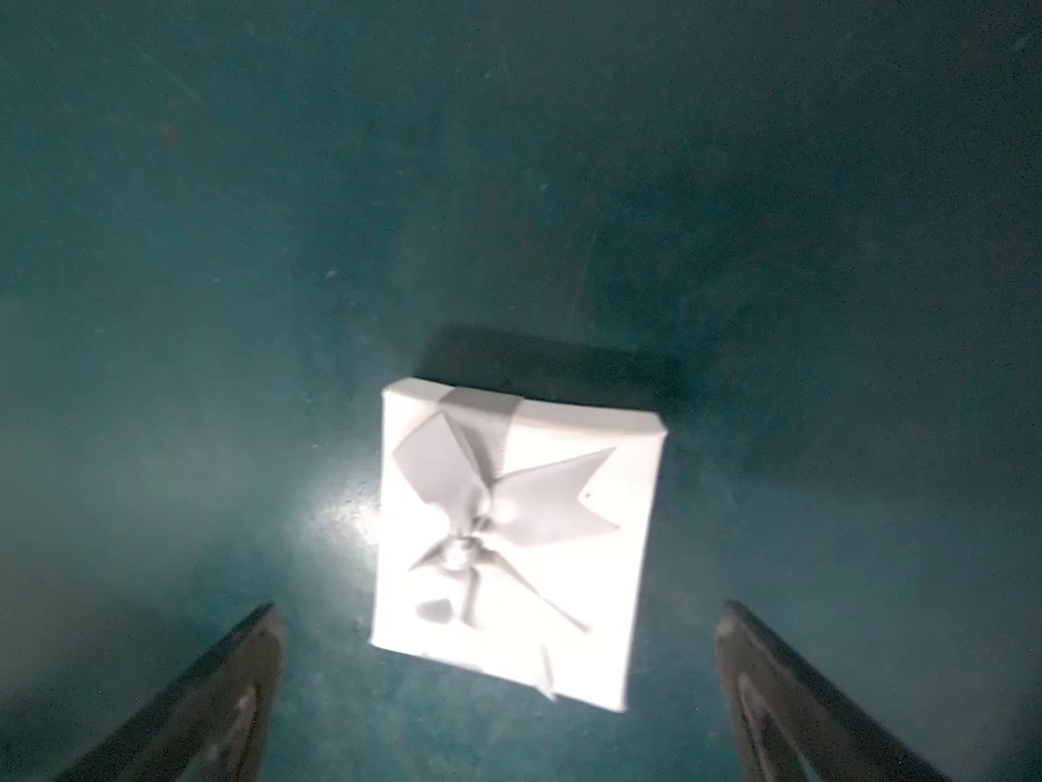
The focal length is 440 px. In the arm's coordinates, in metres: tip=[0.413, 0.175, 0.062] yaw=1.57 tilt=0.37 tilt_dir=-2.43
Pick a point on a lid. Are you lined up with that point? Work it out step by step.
Lid: at (514, 541)
Where the gripper would land: (514, 573)
Gap right in the image ≈ 0.000 m
Gap up in the image ≈ 0.008 m
Image right, in the arm's axes = (cos(yaw), sin(yaw)) = (cos(1.57), sin(1.57)) = (0.001, 1.000)
Image up, in the arm's axes = (-sin(yaw), cos(yaw)) = (-1.000, 0.001)
Move = gap right × image right + gap up × image up = 0.000 × (0.001, 1.000) + 0.008 × (-1.000, 0.001) = (-0.008, 0.000) m
Goal = tip + move = (0.413, 0.175) + (-0.008, 0.000) = (0.405, 0.175) m
Distance to move = √((-0.008)² + 0.000²) = 0.008 m
Lined up (within 0.02 m)? 0.008 < 0.02, so yes
